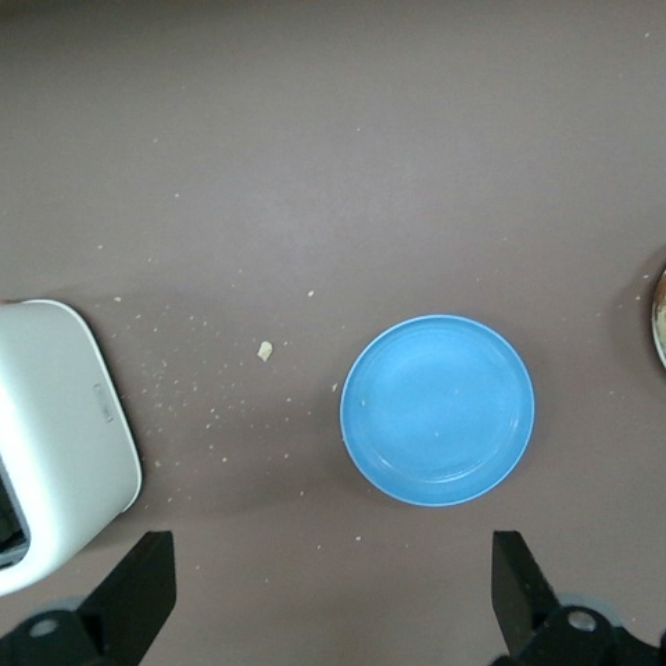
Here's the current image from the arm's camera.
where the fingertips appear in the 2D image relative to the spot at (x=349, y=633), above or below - above
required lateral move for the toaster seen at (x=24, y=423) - left
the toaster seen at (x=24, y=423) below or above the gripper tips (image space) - above
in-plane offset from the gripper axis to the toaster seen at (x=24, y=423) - 0.248 meters to the left / 0.022 meters down
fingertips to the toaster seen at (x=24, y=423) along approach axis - 0.233 meters
